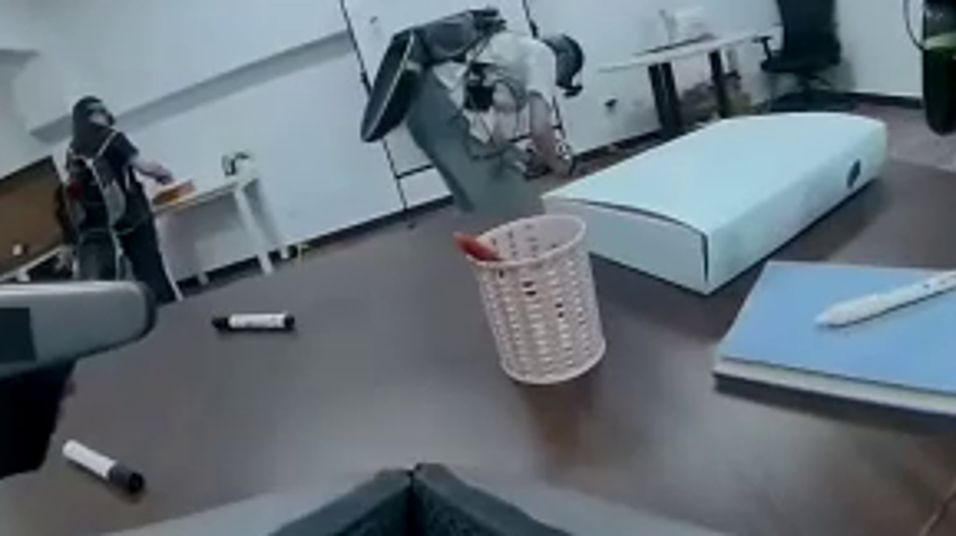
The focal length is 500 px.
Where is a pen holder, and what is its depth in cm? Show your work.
Location: (534, 299)
Opposite edges: (486, 317), (594, 284)
Span in the image = √((594 - 486)² + (317 - 284)²) = 113 px
Actual span ≈ 7.8 cm
Depth = focal length × actual span / span in the image = 500 × 7.8 / 113 = 34.5 cm
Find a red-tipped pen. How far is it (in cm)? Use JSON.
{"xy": [484, 249], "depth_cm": 34.1}
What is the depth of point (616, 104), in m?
3.526
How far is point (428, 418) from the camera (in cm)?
34.8
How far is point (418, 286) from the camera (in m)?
0.584
